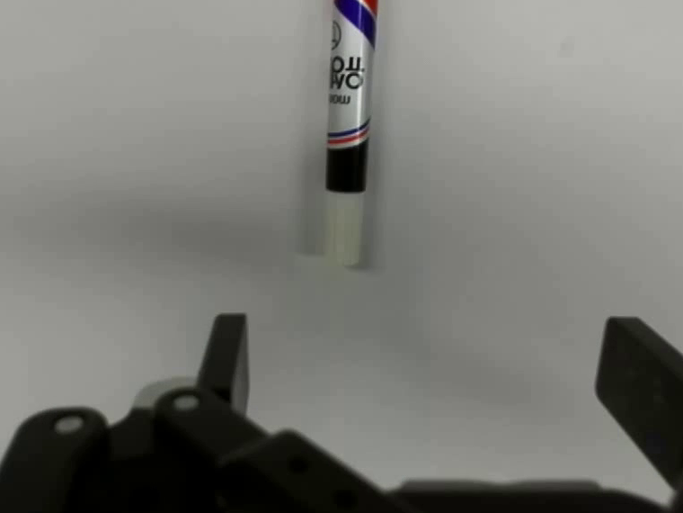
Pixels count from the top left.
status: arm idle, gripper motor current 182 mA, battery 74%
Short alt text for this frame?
Marker between open gripper fingers

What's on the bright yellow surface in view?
The surface is pale grey, not yellow; a marker is on it.

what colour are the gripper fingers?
The gripper fingers are black.

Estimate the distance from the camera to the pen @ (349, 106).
approx. 23.3 centimetres

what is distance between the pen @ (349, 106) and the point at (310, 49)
approx. 2.8 centimetres

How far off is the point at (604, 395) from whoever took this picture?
approx. 16.2 centimetres

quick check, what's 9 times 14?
9 times 14 is 126.

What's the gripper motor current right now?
The gripper motor current is 182 mA.

